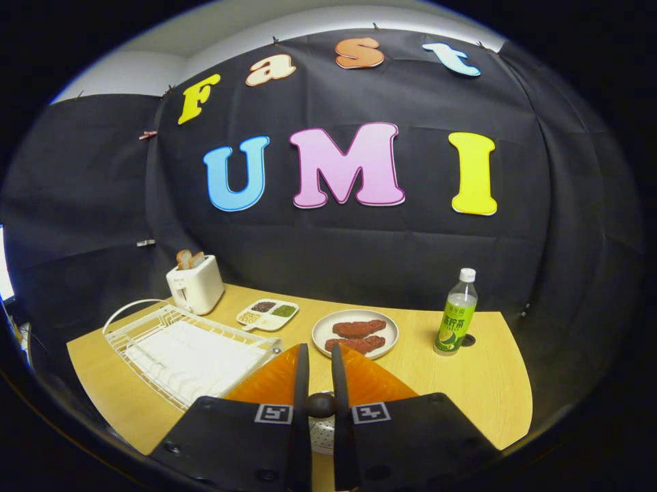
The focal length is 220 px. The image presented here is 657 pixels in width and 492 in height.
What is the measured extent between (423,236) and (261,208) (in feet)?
1.713

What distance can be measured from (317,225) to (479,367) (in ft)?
2.003

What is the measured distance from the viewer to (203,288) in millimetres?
576

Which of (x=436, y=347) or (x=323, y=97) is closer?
(x=436, y=347)

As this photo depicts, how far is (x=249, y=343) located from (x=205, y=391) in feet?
0.591

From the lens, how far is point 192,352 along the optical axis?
39.2 centimetres

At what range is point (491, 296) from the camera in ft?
1.922

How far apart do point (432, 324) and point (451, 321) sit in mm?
152

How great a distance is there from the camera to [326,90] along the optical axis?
1.831 ft

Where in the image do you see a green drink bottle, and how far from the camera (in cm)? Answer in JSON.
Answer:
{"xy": [456, 313], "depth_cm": 33.3}

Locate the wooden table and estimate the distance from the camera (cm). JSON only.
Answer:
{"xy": [480, 383], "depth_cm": 25.6}

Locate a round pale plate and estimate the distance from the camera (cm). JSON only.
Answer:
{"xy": [389, 333], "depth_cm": 45.4}

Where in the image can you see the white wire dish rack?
(187, 352)

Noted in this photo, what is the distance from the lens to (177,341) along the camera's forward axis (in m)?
0.429

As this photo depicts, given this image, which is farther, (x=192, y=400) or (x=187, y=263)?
(x=187, y=263)

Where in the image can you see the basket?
(322, 434)

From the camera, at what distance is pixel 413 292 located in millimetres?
646

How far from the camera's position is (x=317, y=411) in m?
0.068

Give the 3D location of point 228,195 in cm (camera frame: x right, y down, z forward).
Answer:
(-36.2, -21.7, 74.3)

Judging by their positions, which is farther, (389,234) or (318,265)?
(318,265)

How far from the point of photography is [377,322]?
0.488 metres

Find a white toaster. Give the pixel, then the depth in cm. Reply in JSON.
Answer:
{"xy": [195, 285], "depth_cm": 54.9}

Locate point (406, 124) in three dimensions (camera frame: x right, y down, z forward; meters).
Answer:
(0.231, -0.411, 0.536)
